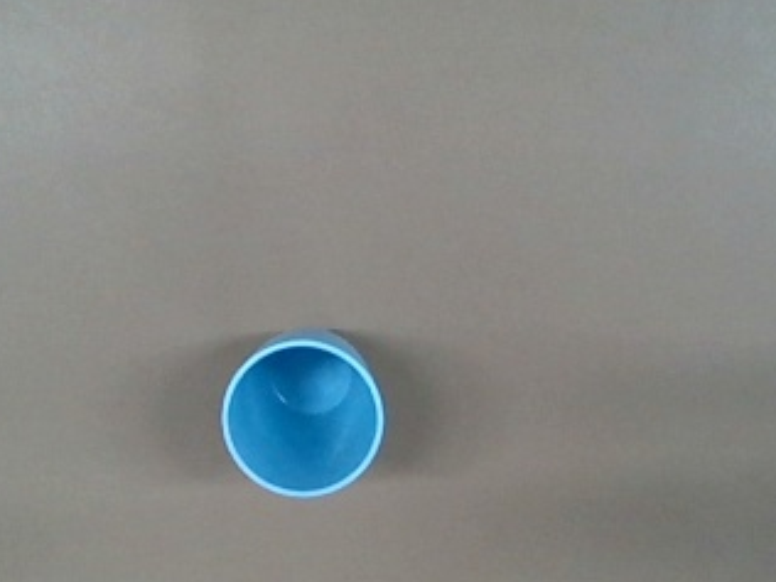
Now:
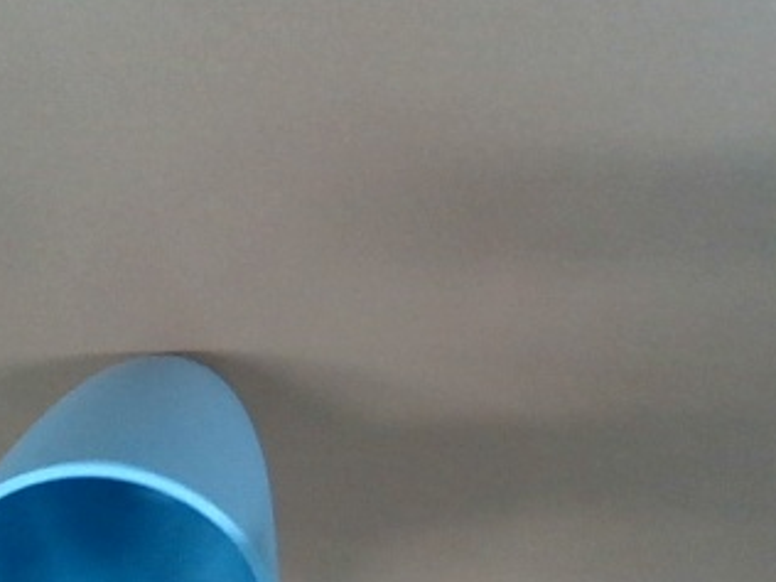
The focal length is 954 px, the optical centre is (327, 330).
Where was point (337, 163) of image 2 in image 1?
[404, 223]
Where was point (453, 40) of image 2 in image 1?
[461, 161]
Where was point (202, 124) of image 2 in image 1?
[336, 205]
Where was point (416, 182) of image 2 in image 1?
[444, 233]
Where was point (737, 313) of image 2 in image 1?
[621, 300]
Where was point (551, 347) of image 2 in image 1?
[520, 320]
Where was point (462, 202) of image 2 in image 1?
[469, 243]
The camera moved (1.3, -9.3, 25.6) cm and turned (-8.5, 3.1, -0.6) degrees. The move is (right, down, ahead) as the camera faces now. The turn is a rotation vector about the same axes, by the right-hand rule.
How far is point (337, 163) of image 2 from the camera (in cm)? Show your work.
Match in image 1: (404, 223)
Lens distortion: small
Without the rotation = (404, 223) rotated by (8.5, -3.1, 0.6) degrees = (355, 77)
Shift in y = 77 - 163 = -86 px
Pixels from centre = 77 - 330 = -253 px
Depth = (focal length * move down - pixels from centre * move ahead) / shift = (954 * (-9.3) - (-253) * 25.6) / (-86) = (-8872.2 - (-6476.8)) / (-86) = -2395.4 / (-86) = 27.9 cm
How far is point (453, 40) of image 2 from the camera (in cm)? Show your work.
Match in image 1: (461, 161)
Lens distortion: small
Without the rotation = (461, 161) rotated by (8.5, -3.1, 0.6) degrees = (415, 13)
Shift in x = 415 - 453 = -38 px
Pixels from centre = 415 - 327 = 88 px
Depth = (focal length * move right - pixels from centre * move ahead) / shift = (954 * 1.3 - 88 * 25.6) / (-38) = (1240.2 - 2252.8) / (-38) = -1012.6 / (-38) = 26.6 cm
